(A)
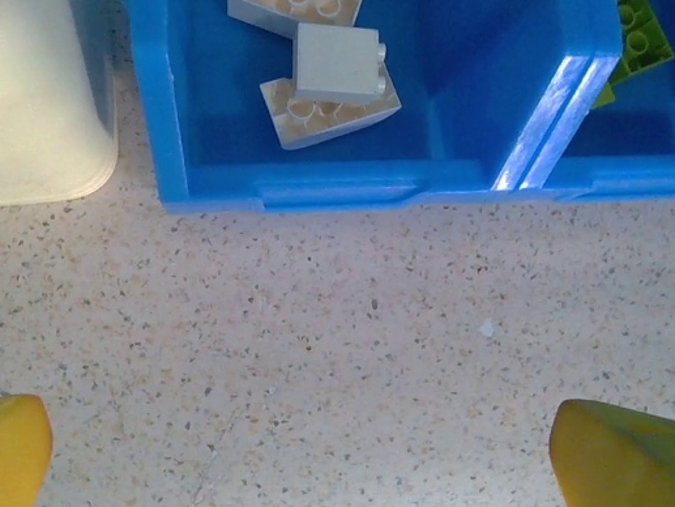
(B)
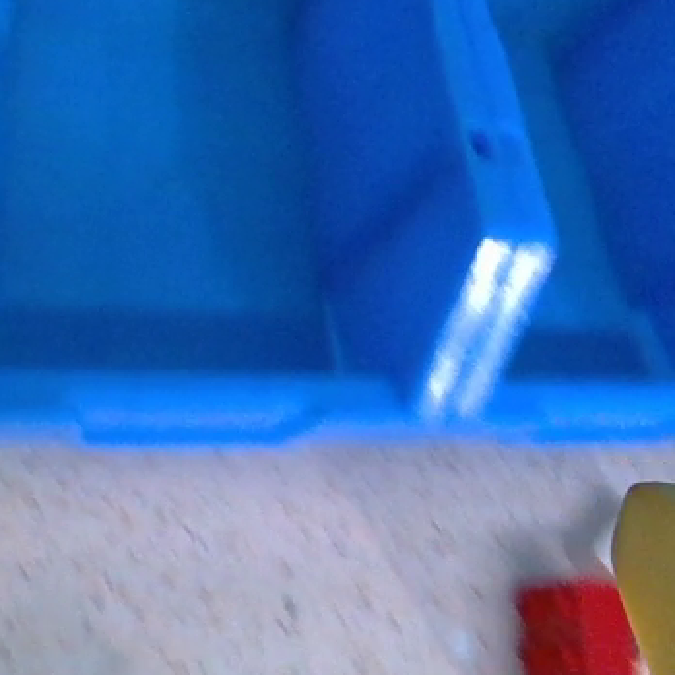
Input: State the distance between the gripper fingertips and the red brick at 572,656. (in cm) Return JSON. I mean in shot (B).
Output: {"answer_cm": 21.0}
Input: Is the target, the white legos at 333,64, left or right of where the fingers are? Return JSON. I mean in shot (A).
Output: {"answer": "right"}
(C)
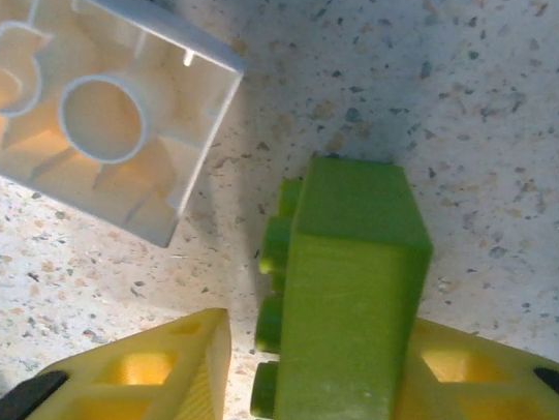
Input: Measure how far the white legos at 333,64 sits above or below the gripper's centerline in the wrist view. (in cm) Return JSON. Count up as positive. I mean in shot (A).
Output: {"up_cm": 3.9}
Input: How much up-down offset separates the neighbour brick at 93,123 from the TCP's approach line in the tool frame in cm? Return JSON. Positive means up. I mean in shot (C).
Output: {"up_cm": 5.3}
